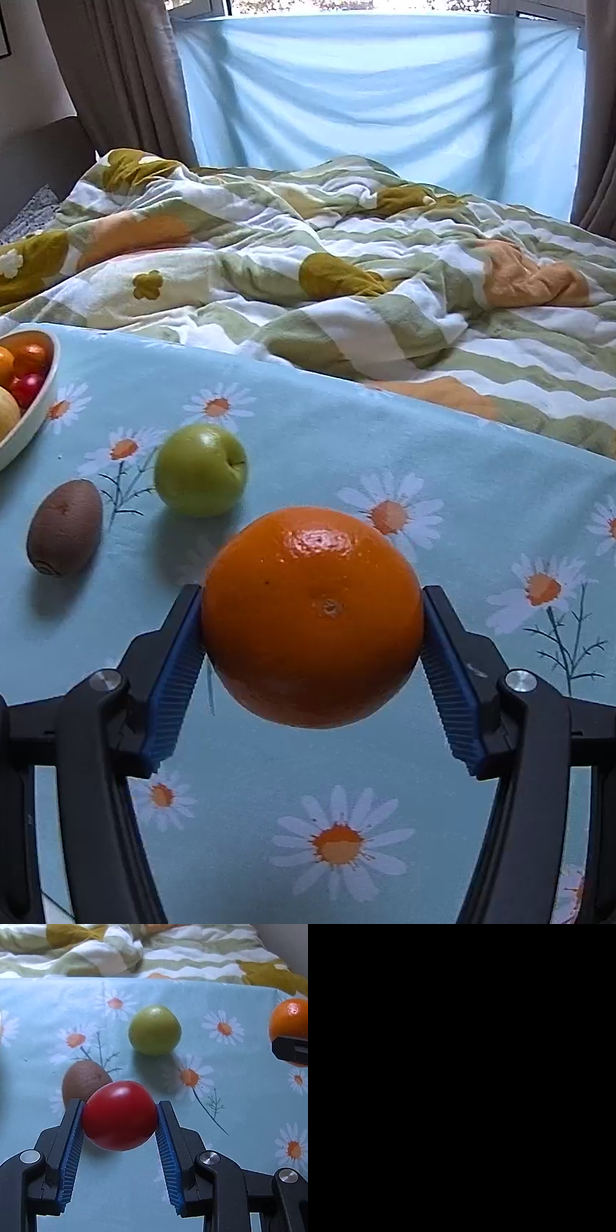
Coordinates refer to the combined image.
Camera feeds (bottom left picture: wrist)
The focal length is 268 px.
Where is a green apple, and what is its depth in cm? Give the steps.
Location: (155, 1030)
Opposite edges: (128, 1031), (181, 1031)
Span in pixels = 181 - 128 = 53 px
Actual span: about 5.6 cm
Depth = focal length * actual span / span in pixels = 268 * 5.6 / 53 = 28.3 cm
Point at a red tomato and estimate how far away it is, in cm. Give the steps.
Location: (120, 1114)
Opposite edges: (89, 1138), (150, 1095)
Span in pixels = sqrt((150 - 89)^2 + (1138 - 1095)^2) = 75 px
Actual span: about 3.2 cm
Depth = focal length * actual span / span in pixels = 268 * 3.2 / 75 = 11.4 cm
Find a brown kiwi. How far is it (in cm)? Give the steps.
Location: (81, 1079)
Opposite edges: (61, 1096), (101, 1066)
Span in pixels = sqrt((101 - 61)^2 + (1096 - 1066)^2) = 50 px
Actual span: about 4.6 cm
Depth = focal length * actual span / span in pixels = 268 * 4.6 / 50 = 24.7 cm
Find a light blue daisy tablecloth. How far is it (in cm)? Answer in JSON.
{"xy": [252, 1164], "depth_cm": 22.9}
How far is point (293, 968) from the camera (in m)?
0.885
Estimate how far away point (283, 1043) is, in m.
0.172
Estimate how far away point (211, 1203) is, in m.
0.061
